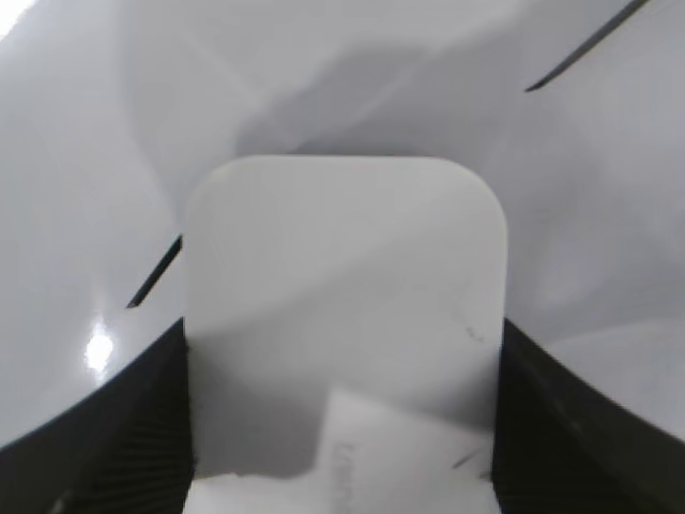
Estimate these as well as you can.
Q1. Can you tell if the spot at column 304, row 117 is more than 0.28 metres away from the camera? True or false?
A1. false

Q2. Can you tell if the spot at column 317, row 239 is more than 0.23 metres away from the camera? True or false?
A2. false

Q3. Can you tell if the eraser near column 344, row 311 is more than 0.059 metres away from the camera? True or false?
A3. true

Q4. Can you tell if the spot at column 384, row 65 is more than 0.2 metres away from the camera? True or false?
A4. false

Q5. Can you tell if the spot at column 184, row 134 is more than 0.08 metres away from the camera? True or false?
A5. true

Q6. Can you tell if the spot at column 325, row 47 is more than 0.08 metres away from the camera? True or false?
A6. true

